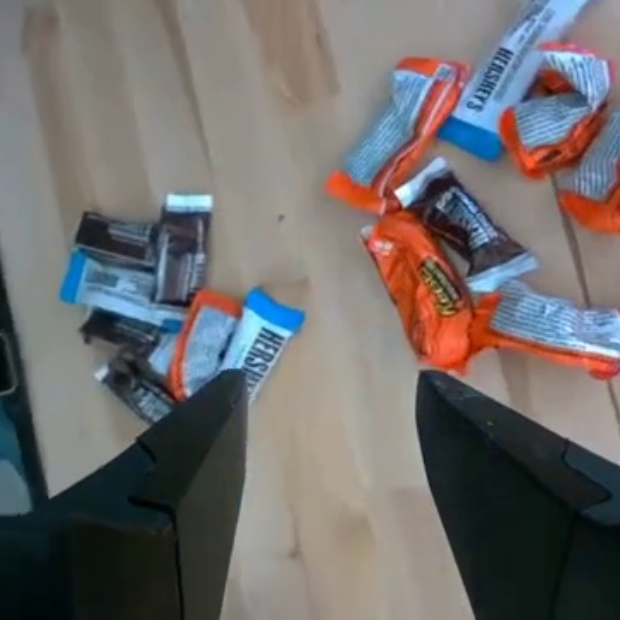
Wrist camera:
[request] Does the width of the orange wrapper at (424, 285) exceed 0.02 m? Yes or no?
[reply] yes
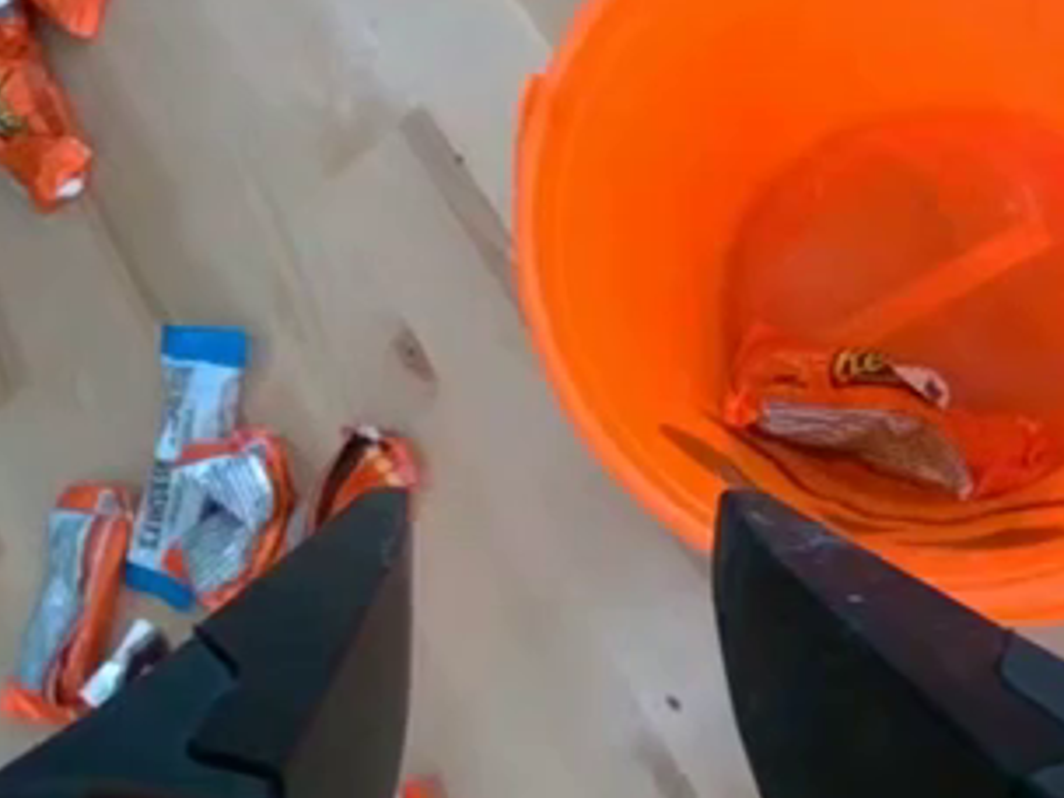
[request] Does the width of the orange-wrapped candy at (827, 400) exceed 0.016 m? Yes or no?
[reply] yes
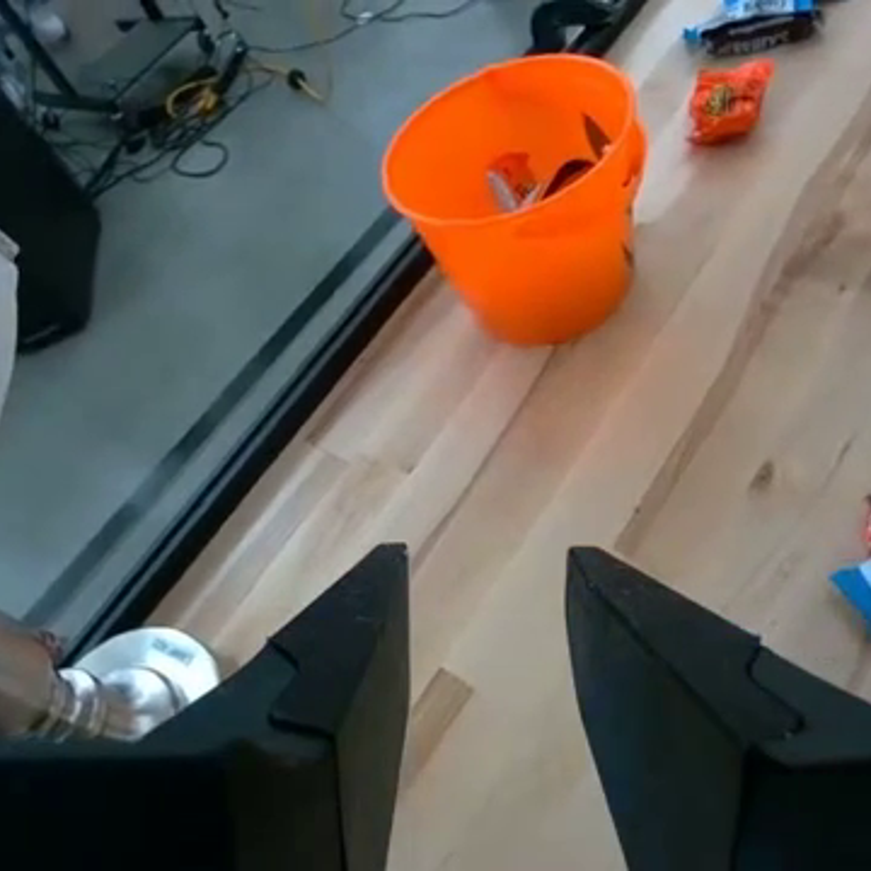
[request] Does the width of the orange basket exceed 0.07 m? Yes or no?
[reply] yes
